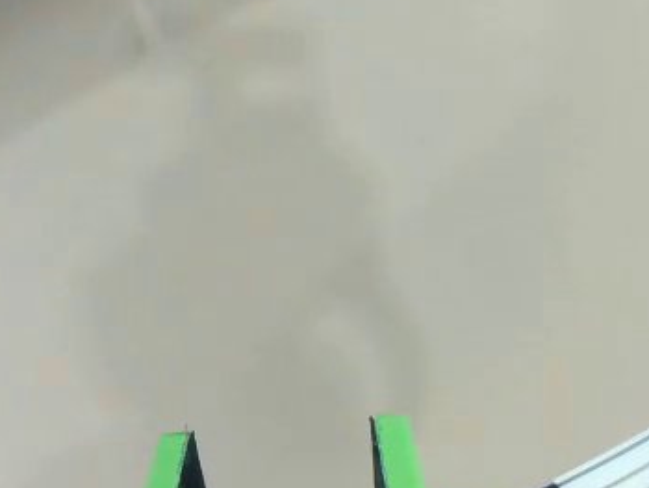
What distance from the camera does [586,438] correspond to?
0.388 metres

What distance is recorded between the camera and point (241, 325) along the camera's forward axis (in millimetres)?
350

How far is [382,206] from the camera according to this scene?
34.3cm

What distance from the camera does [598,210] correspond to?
0.356m

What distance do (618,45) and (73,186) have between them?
0.299m

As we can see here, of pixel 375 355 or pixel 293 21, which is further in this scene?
pixel 375 355

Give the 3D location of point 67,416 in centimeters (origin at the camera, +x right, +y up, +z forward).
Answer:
(-14.4, -9.6, 35.1)

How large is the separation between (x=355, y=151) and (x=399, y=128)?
1.00 inches

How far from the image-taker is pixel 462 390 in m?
0.371

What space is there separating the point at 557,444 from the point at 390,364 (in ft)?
0.408

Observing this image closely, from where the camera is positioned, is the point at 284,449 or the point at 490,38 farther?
the point at 284,449

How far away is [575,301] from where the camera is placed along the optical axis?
366mm

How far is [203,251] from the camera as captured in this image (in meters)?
0.339

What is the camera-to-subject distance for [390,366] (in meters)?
0.363

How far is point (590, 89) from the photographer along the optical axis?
34.0 centimetres

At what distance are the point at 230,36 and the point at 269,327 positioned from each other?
5.92 inches

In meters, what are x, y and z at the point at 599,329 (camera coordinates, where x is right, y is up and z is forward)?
(0.162, -0.048, 0.372)

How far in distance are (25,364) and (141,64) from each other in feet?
0.573

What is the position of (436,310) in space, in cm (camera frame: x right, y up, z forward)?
(6.1, -3.6, 35.9)

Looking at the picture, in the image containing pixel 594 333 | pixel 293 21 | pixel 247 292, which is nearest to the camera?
pixel 293 21

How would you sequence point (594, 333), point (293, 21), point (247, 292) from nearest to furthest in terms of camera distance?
1. point (293, 21)
2. point (247, 292)
3. point (594, 333)

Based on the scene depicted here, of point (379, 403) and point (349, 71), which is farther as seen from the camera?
point (379, 403)

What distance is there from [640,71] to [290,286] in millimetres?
228
